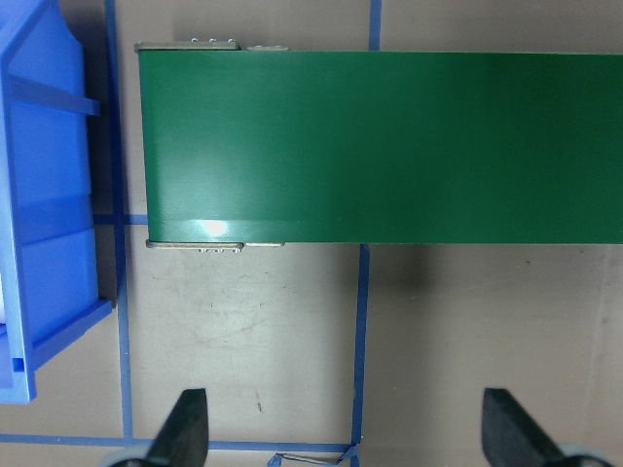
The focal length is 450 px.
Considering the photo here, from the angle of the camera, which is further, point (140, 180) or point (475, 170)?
point (140, 180)

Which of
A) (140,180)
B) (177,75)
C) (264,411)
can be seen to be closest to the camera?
(177,75)

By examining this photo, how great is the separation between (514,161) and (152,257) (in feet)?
1.11

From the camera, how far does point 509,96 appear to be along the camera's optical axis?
1.153 feet

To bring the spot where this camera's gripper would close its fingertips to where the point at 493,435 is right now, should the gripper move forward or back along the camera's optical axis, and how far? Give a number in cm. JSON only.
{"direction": "back", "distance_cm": 2.4}

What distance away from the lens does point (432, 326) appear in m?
0.45

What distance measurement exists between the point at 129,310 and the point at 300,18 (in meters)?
0.32

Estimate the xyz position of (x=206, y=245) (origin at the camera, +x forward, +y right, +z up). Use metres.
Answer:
(0.369, -0.088, -0.008)

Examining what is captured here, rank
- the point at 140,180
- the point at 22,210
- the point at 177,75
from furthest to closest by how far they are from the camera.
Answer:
1. the point at 140,180
2. the point at 177,75
3. the point at 22,210

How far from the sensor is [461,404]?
0.47 metres

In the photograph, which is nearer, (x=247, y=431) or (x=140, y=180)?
(x=140, y=180)

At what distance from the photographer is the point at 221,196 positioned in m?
0.36

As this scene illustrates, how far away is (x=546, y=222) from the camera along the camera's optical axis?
0.36 metres

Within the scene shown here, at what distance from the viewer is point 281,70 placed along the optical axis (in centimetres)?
34.8

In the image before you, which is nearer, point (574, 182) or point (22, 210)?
point (22, 210)

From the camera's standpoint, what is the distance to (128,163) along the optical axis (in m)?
0.43

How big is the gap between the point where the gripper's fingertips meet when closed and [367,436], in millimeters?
351

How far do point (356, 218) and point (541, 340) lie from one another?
0.25 meters

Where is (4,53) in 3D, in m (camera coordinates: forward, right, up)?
(0.286, -0.197, 0.116)

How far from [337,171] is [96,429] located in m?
0.37

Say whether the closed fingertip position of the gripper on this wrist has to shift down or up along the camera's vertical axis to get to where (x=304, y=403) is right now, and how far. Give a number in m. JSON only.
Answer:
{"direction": "down", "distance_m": 0.116}

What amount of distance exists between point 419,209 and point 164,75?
22.6 centimetres

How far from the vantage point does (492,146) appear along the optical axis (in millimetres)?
357

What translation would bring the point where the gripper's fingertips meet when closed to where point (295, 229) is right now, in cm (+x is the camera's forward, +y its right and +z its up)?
(20.6, -2.8, 6.3)

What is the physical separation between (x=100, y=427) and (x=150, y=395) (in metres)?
0.07

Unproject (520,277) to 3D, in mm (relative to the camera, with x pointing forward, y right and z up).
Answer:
(445, 203, -42)

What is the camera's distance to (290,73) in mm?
348
